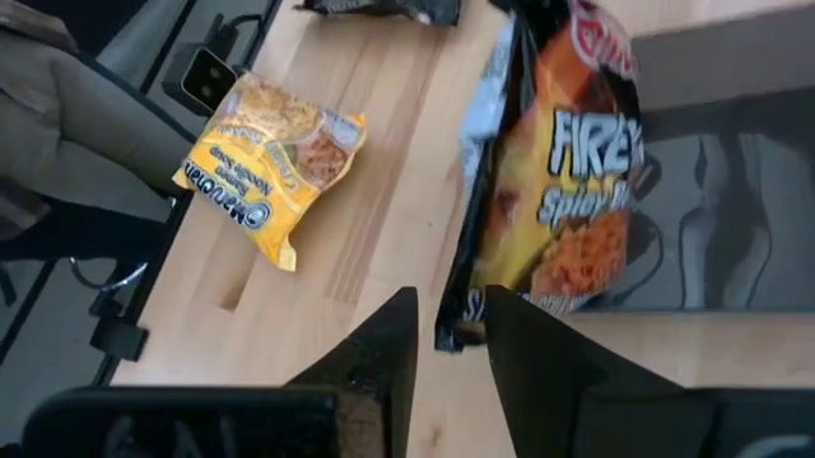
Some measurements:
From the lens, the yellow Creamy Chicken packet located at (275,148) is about 29.1 cm away.
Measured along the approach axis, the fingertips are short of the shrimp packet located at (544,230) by 1.7 cm.
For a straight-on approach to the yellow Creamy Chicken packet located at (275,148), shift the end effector 10.6 cm to the left and 0.9 cm up.
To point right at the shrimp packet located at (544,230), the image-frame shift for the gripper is up.
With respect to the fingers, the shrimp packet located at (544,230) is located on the right.
